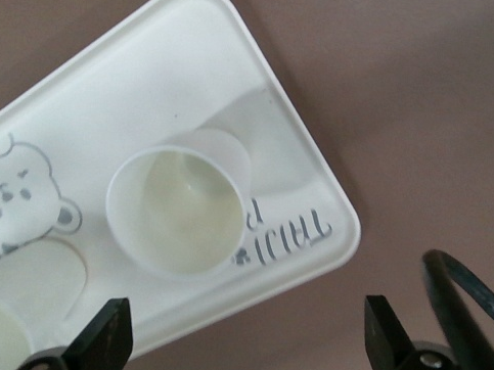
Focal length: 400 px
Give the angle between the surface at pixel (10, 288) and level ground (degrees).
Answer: About 81 degrees
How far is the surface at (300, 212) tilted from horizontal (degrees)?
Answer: About 1 degree
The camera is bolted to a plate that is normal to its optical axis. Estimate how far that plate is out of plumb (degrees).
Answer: About 66 degrees
